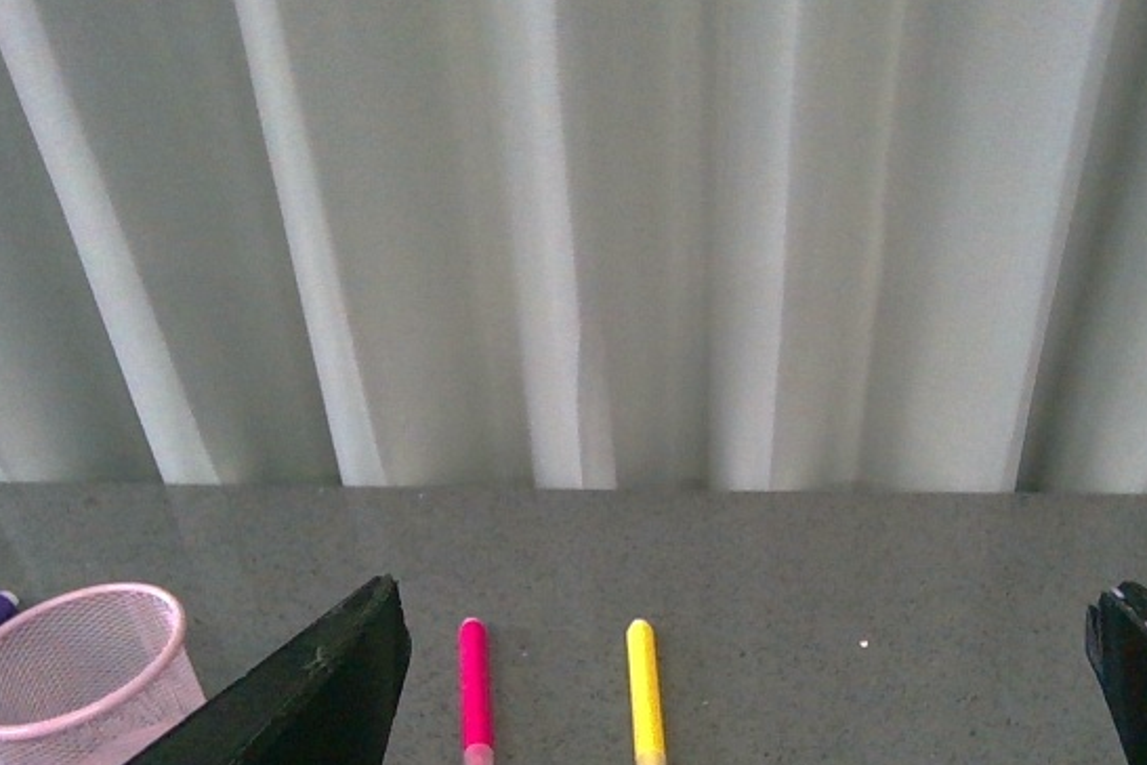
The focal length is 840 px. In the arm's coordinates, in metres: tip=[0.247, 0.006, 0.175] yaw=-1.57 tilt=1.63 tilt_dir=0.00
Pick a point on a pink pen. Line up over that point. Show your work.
Pink pen: pixel (473, 711)
Spot straight below the gripper: below the image
Error right in the image ≈ -0.118 m
Error up in the image ≈ 0.247 m
Image right, in the arm's axes = (cos(yaw), sin(yaw)) = (cos(-1.57), sin(-1.57)) = (0.001, -1.000)
Image up, in the arm's axes = (-sin(yaw), cos(yaw)) = (1.000, 0.001)
Move = error right × image right + error up × image up = -0.118 × (0.001, -1.000) + 0.247 × (1.000, 0.001) = (0.247, 0.118) m
Target = tip + move = (0.247, 0.006) + (0.247, 0.118) = (0.494, 0.124) m
Length of the move = √(0.247² + 0.118²) = 0.274 m
Lined up before moving (within 0.02 m)? 0.274 ≥ 0.02, so no
